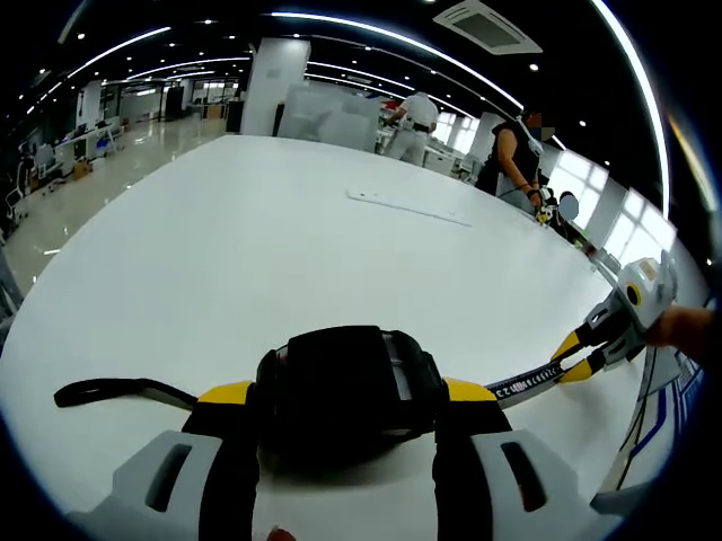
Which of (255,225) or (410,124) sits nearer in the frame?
(255,225)

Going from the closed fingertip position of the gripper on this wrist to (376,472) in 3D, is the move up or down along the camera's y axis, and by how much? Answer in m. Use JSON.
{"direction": "down", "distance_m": 0.064}

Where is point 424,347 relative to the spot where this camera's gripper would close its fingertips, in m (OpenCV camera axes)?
(0.058, 0.007, 0.086)

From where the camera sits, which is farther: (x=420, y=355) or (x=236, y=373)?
(x=236, y=373)

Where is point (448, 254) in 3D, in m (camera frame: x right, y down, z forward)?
(0.149, -0.034, 0.365)

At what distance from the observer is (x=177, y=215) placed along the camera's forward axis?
0.259 m

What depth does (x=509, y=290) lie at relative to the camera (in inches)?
13.07

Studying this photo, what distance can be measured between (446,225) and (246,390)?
47.5 centimetres

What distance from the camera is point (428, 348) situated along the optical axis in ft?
0.660

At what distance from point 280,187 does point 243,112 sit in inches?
165.48

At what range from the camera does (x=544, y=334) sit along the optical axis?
0.869 feet

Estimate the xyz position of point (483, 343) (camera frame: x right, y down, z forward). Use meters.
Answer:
(0.137, 0.073, 0.224)

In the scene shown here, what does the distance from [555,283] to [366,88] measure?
7166 mm

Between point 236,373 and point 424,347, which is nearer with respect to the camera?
point 236,373

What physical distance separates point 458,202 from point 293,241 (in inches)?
23.67

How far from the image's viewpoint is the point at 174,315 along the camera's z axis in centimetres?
15.3

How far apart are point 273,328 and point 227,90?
6065 mm

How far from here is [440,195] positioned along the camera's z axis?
67.4cm

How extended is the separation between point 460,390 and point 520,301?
1.024 ft

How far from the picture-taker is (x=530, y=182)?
3.581ft

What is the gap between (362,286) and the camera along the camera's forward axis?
246 millimetres

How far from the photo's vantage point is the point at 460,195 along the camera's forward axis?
0.800 metres

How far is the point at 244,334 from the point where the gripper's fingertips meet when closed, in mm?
103

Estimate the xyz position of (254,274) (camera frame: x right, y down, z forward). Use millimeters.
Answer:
(-99, -1, 218)

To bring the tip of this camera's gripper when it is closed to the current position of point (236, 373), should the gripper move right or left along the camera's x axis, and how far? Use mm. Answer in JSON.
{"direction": "left", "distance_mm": 86}

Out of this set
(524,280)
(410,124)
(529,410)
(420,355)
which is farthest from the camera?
(410,124)

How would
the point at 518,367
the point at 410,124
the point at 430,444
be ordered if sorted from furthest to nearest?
the point at 410,124, the point at 518,367, the point at 430,444
